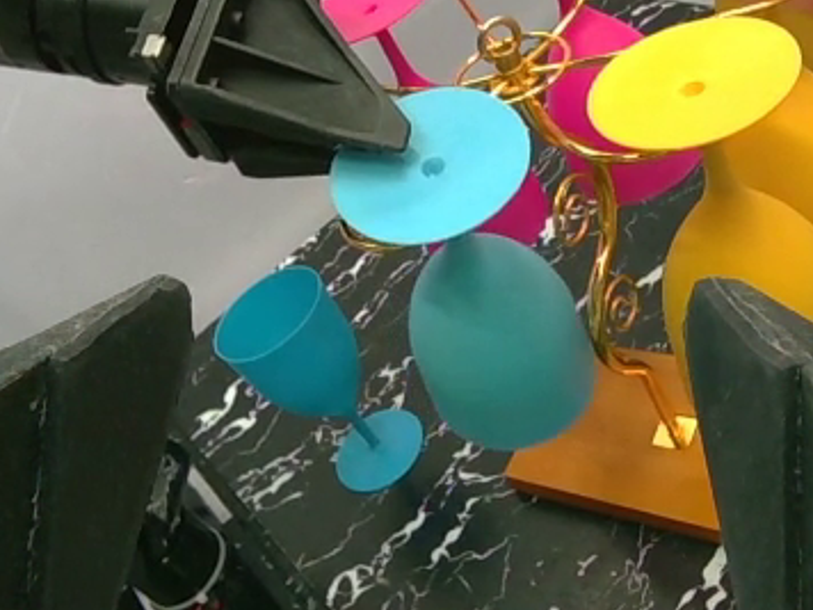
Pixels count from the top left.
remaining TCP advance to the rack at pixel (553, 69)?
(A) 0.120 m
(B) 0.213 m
B
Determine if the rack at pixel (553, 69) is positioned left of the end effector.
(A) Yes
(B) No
B
